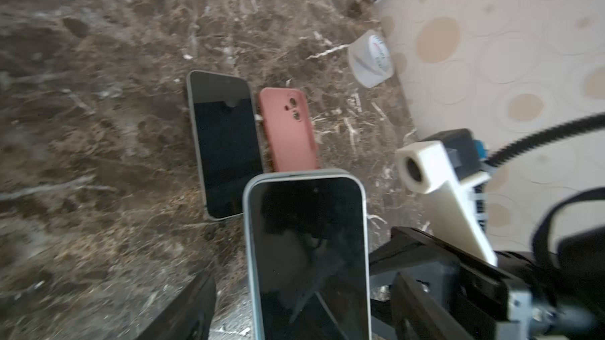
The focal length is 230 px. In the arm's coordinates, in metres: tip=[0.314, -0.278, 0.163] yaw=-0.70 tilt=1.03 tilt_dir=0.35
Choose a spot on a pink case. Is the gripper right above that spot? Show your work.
Pink case: at (288, 129)
Spot straight below the gripper: (244, 273)
Gap right in the image ~ 0.091 m
Gap up in the image ~ 0.155 m
Image right, in the arm's axes = (cos(yaw), sin(yaw)) = (cos(-0.70), sin(-0.70)) = (0.765, -0.644)
Image up, in the arm's axes = (-sin(yaw), cos(yaw)) = (0.644, 0.765)
Move = gap right * image right + gap up * image up = 0.091 * (0.765, -0.644) + 0.155 * (0.644, 0.765) = (0.169, 0.060) m
New position = tip + move = (0.314, -0.278) + (0.169, 0.060) = (0.483, -0.218) m
Length of the move = sqrt(0.169**2 + 0.060**2) = 0.179 m
Lined up (within 0.02 m)? 0.179 >= 0.02, so no
